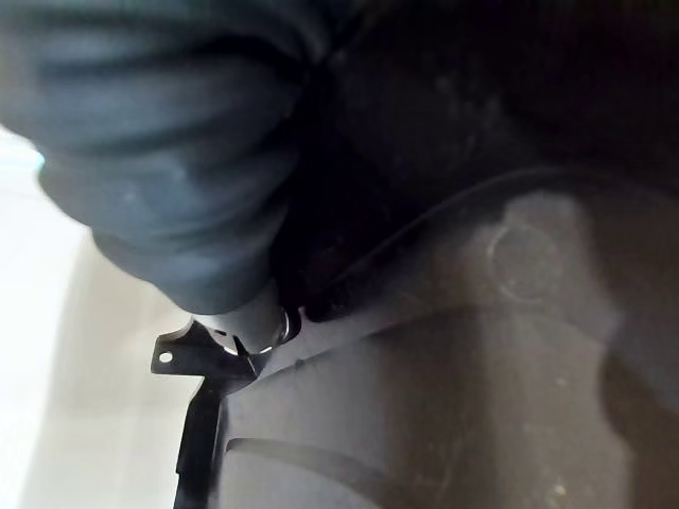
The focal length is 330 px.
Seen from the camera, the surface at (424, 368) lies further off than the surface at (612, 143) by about 0.9 inches.
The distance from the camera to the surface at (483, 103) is 2.8 inches.
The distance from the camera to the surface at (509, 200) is 2.9 inches.
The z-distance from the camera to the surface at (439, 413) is 3.4 inches.
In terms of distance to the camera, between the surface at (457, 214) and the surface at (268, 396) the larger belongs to the surface at (268, 396).
